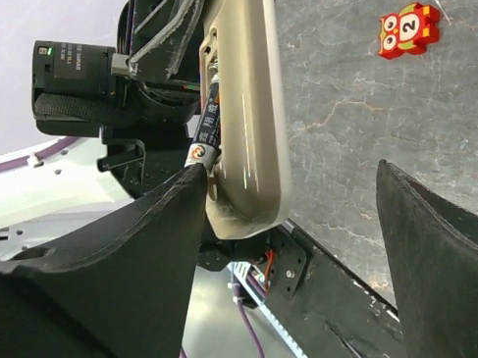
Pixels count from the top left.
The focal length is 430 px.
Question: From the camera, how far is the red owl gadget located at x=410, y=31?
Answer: Close to 458 mm.

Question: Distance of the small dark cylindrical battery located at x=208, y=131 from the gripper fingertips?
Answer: The small dark cylindrical battery located at x=208, y=131 is 37 mm away.

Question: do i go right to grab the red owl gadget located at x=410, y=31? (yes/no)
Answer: yes

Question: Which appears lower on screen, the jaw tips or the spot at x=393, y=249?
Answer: In the picture, the spot at x=393, y=249 appears lower than the jaw tips.

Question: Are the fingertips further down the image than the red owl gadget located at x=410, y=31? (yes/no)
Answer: Yes.

